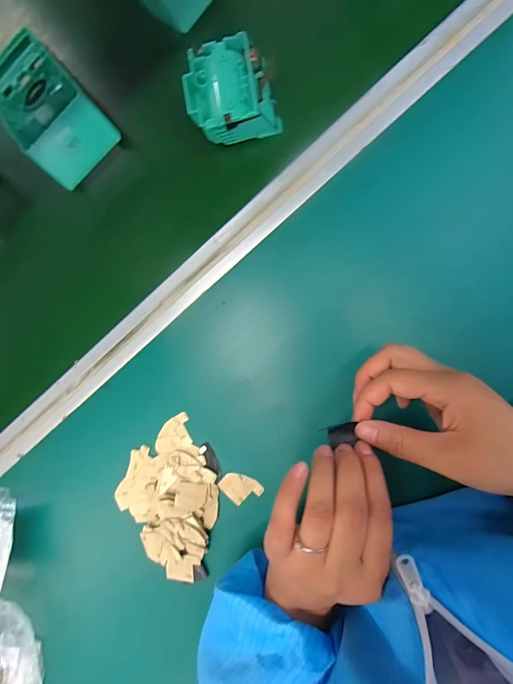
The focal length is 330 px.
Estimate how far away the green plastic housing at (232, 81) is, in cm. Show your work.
Opposite edges: (213, 40), (242, 142)
True span ≈ 9.9 cm
Span in the image = sqrt((242 - 213)^2 + (142 - 40)^2) = 106 px
Distance from the camera = focal length * true span / span in the image = 330 * 9.9 / 106 = 30.8 cm
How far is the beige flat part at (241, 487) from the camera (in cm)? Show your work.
Opposite edges: (233, 472), (258, 496)
True span ≈ 3.4 cm
Span in the image = sqrt((258 - 233)^2 + (496 - 472)^2) = 35 px
Distance from the camera = focal length * true span / span in the image = 330 * 3.4 / 35 = 32.1 cm
